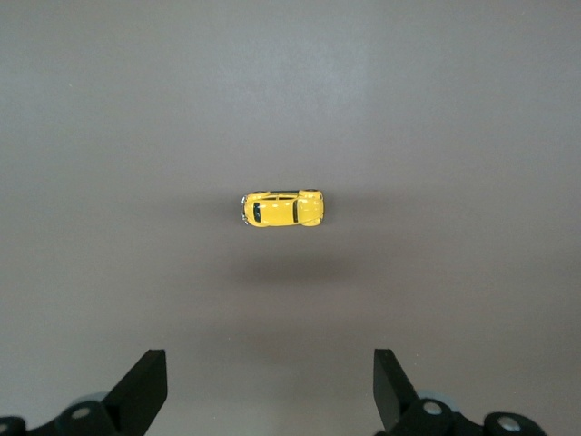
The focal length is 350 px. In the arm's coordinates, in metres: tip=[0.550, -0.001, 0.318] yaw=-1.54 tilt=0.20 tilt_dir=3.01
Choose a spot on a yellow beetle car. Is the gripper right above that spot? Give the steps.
Yellow beetle car: pixel (265, 208)
Going straight down, the gripper lands at: (292, 204)
Gap right in the picture ~ -0.034 m
Gap up in the picture ~ -0.004 m
Picture right, in the arm's axes = (cos(yaw), sin(yaw)) = (cos(-1.54), sin(-1.54)) = (0.031, -1.000)
Picture up, in the arm's axes = (-sin(yaw), cos(yaw)) = (1.000, 0.031)
Move = gap right * picture right + gap up * picture up = -0.034 * (0.031, -1.000) + (-0.004) * (1.000, 0.031) = (-0.005, 0.034) m
New position = tip + move = (0.550, -0.001) + (-0.005, 0.034) = (0.545, 0.033) m
Length of the move = sqrt((-0.005)**2 + 0.034**2) = 0.034 m
Lined up (within 0.02 m)? 0.034 >= 0.02, so no
